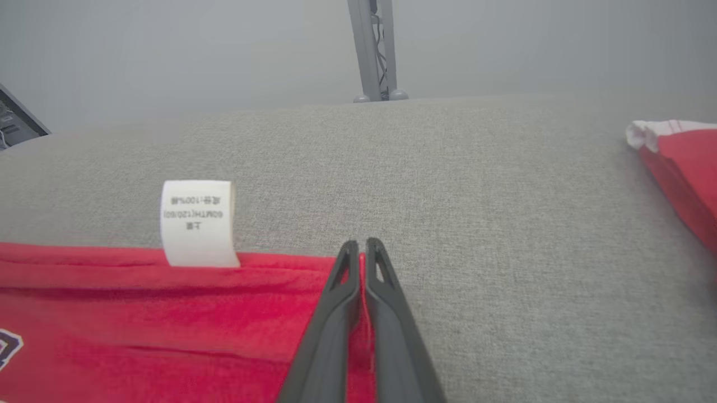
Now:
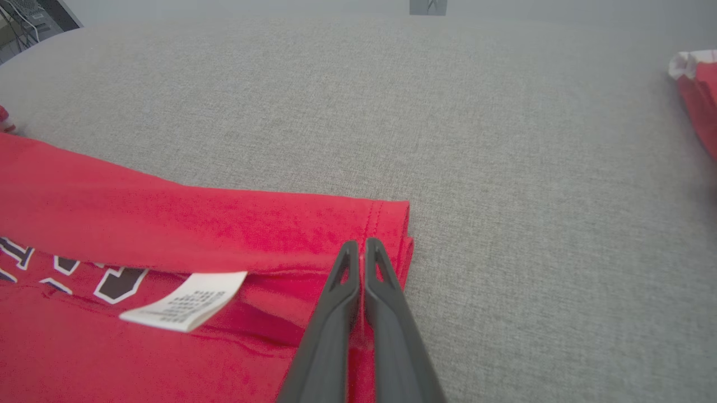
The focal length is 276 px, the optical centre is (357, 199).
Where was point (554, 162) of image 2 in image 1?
[532, 279]
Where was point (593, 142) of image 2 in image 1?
[570, 243]
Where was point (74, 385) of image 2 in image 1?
out of view
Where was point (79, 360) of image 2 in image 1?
out of view
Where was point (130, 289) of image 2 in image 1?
out of view
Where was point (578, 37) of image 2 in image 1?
[528, 111]
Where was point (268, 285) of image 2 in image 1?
out of view
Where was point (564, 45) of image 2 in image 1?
[515, 122]
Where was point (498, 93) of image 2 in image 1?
[455, 190]
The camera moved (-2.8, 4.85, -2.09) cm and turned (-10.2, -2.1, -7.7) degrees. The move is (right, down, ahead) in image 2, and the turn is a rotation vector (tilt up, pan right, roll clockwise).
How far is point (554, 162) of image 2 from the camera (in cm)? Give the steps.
Same point in image 1: (532, 279)
Lens distortion: small
Without the rotation = (532, 279) rotated by (10.2, 2.1, 7.7) degrees = (530, 252)
Disparity in y = 252 - 162 = 90 px
Pixels from centre = 252 - 199 = 53 px
Depth = (focal length * move down - pixels from centre * move ahead) / disparity = (276 * 4.85 - 53 * (-2.09)) / 90 = (1338.6 - (-110.77)) / 90 = 1449.37 / 90 = 16.1 cm
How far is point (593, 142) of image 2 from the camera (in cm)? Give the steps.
Same point in image 1: (570, 243)
Lens distortion: small
Without the rotation = (570, 243) rotated by (10.2, 2.1, 7.7) degrees = (577, 223)
Disparity in y = 223 - 142 = 81 px
Pixels from centre = 223 - 199 = 24 px
Depth = (focal length * move down - pixels from centre * move ahead) / disparity = (276 * 4.85 - 24 * (-2.09)) / 81 = (1338.6 - (-50.16)) / 81 = 1388.76 / 81 = 17.1 cm
